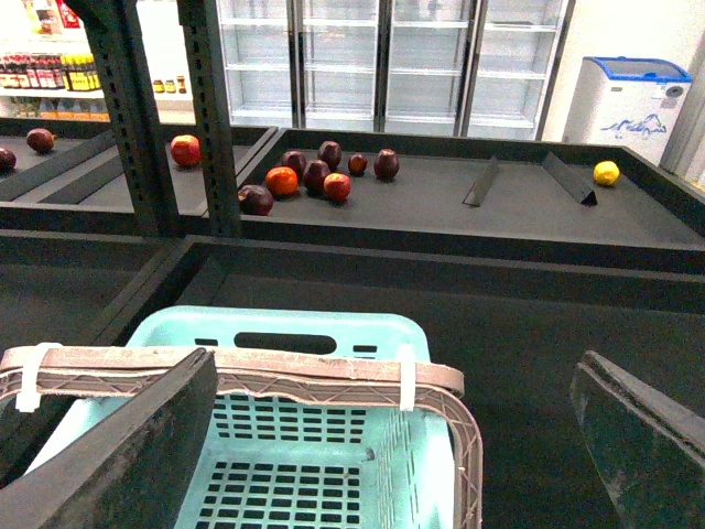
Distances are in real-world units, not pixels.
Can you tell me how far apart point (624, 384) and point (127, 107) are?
830mm

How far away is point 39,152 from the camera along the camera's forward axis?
148.0 cm

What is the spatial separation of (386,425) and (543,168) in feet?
4.259

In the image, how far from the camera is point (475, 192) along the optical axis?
1.233 metres

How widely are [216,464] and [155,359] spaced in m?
0.301

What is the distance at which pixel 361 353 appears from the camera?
0.463 metres

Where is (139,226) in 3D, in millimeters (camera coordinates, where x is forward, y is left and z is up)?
(866, 421, 86)

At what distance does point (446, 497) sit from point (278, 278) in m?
0.622

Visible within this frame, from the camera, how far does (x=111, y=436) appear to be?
69mm

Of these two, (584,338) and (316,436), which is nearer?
(316,436)

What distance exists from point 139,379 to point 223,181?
587mm

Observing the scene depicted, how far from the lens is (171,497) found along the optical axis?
0.082m

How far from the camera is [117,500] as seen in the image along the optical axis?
6.7cm

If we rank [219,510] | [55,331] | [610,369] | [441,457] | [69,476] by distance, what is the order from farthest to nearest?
[55,331] > [219,510] > [441,457] > [610,369] > [69,476]

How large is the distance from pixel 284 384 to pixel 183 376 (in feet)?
0.509

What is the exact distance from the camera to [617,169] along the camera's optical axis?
1.332 meters

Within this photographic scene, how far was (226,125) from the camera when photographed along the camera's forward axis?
0.755 m

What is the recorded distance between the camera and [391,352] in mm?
449

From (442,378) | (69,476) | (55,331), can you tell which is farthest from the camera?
(55,331)

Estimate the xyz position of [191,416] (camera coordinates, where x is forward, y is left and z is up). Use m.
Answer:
(0.088, 0.032, -0.029)

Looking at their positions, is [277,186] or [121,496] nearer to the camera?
[121,496]

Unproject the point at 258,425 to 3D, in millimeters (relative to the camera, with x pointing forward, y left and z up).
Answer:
(510, 109, -182)

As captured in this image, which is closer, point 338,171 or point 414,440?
point 414,440
